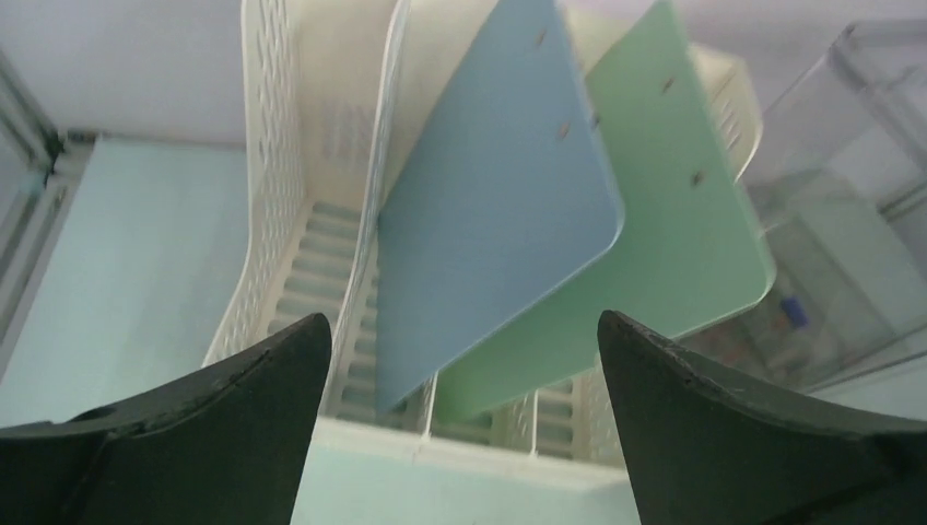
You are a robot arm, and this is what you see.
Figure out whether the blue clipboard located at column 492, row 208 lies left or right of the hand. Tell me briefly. Pretty sure it's right.
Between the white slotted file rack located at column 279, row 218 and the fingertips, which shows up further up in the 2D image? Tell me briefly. The white slotted file rack located at column 279, row 218 is further up in the 2D image.
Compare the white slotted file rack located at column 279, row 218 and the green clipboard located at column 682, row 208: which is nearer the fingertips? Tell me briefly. My pick is the green clipboard.
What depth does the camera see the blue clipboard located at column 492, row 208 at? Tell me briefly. I'd estimate 283 mm.
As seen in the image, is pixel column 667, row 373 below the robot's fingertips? Yes.
